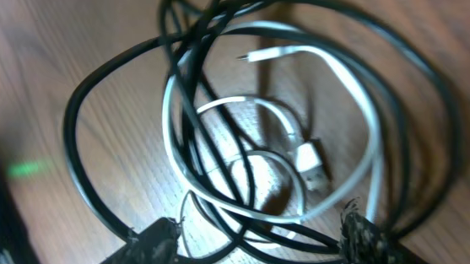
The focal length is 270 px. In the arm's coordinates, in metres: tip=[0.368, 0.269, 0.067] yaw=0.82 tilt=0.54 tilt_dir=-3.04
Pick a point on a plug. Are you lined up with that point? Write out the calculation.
Plug: pixel (307, 158)
Spot straight below the gripper: (304, 192)
Gap right in the picture ≈ 0.004 m
Gap up in the picture ≈ 0.021 m
Picture right, in the arm's axes = (cos(yaw), sin(yaw)) = (cos(0.82), sin(0.82)) = (0.682, 0.731)
Picture up, in the arm's axes = (-sin(yaw), cos(yaw)) = (-0.731, 0.682)
Move = gap right · picture right + gap up · picture up = 0.004 · (0.682, 0.731) + 0.021 · (-0.731, 0.682) = (-0.013, 0.017) m
New position = tip + move = (0.368, 0.269) + (-0.013, 0.017) = (0.355, 0.286) m
Length of the move = √((-0.013)² + 0.017²) = 0.021 m
Lined up (within 0.02 m)? 0.021 ≥ 0.02, so no
